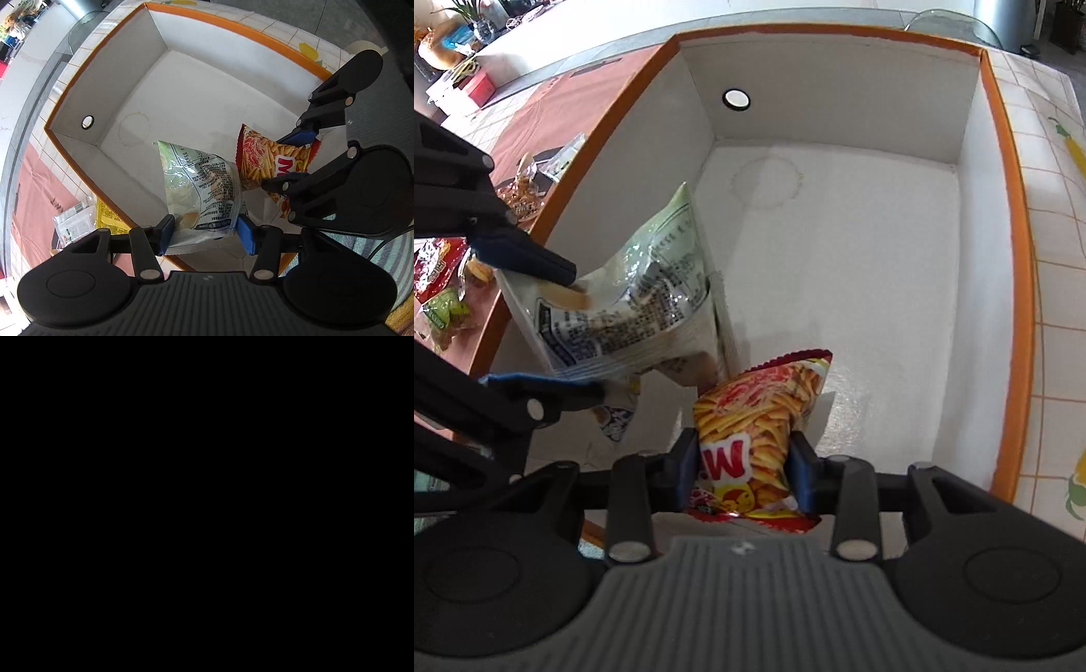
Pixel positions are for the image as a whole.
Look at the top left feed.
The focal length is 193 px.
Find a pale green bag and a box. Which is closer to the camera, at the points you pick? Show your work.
Pale green bag: pixel (202, 191), depth: about 14.2 cm
Box: pixel (121, 65), depth: about 23.4 cm
Compare the depths: 14.2 < 23.4
Closer to the camera: pale green bag
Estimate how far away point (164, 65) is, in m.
0.29
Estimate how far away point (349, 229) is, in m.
0.07
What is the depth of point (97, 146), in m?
0.29
